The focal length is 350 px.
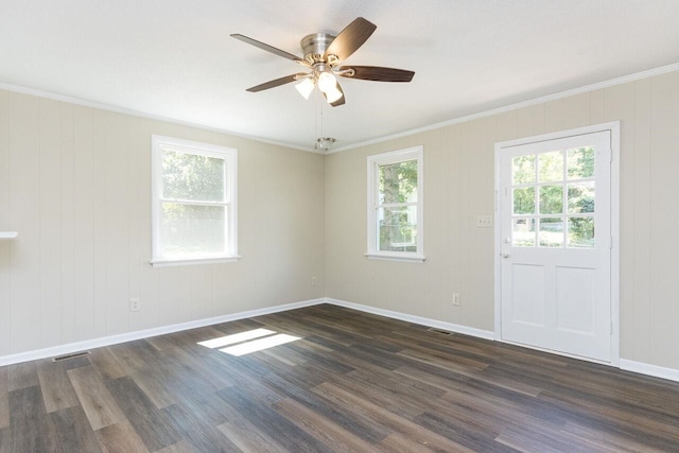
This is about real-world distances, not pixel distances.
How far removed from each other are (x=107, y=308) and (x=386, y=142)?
12.3ft

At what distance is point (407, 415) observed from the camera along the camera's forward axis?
222 centimetres

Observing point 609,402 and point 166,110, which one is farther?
point 166,110

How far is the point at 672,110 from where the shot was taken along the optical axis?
8.87 feet

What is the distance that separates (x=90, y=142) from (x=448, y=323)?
4.22m

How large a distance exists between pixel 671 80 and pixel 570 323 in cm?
211

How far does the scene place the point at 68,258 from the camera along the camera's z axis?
3.34 m

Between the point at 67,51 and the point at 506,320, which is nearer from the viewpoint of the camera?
the point at 67,51

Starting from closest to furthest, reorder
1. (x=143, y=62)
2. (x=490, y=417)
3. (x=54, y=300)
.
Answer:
(x=490, y=417), (x=143, y=62), (x=54, y=300)

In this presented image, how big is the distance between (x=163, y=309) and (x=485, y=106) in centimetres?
407

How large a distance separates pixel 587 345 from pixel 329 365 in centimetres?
228

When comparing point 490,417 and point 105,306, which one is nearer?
point 490,417

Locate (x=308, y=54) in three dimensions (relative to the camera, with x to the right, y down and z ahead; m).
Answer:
(-0.20, -1.10, 2.25)

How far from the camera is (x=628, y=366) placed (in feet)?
9.43

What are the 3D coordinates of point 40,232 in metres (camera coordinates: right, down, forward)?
(-2.72, 0.06, 3.20)

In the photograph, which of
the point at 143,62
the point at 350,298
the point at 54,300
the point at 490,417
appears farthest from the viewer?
the point at 350,298

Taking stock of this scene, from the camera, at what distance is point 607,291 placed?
2.99m

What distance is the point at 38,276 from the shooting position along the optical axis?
3186mm

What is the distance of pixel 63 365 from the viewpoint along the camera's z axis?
301 cm

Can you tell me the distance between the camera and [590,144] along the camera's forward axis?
3068 millimetres

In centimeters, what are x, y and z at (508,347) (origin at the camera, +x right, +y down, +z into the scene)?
(167, 119, 346)

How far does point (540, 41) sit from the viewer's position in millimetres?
2303

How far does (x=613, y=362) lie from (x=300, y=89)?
131 inches
